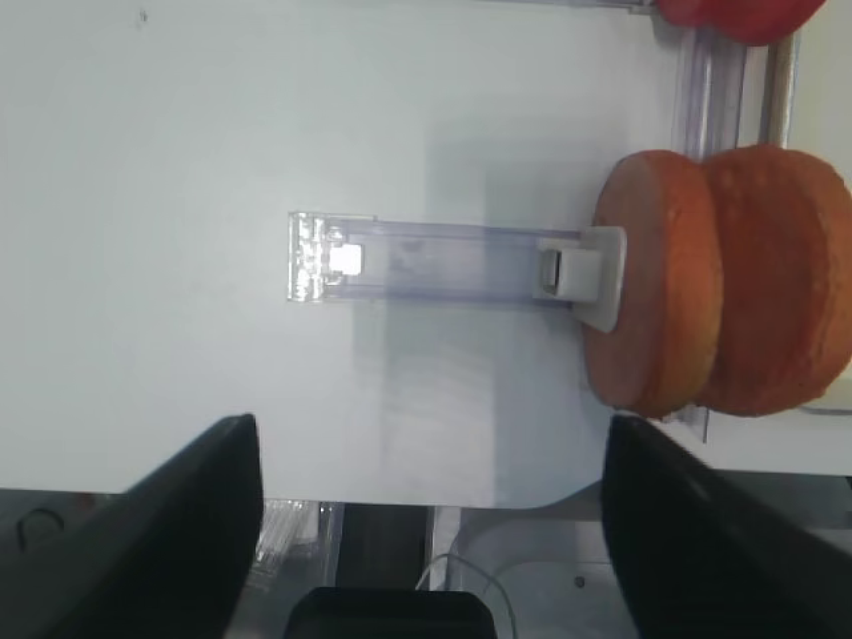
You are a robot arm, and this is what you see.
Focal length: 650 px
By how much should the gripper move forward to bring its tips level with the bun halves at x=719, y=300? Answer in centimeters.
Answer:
7.5 centimeters.
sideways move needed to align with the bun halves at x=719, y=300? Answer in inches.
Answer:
Right by 3.4 inches.
